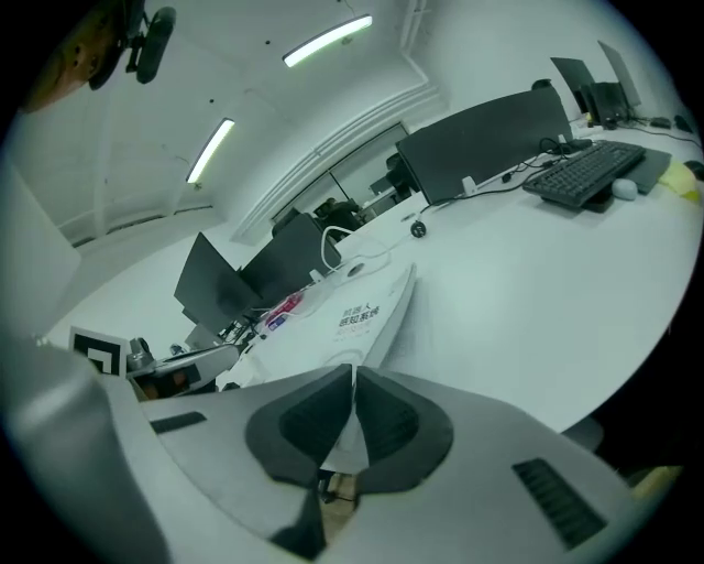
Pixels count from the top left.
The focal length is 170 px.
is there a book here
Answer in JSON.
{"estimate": true}
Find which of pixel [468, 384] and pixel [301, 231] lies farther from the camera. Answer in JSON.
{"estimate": "pixel [301, 231]"}
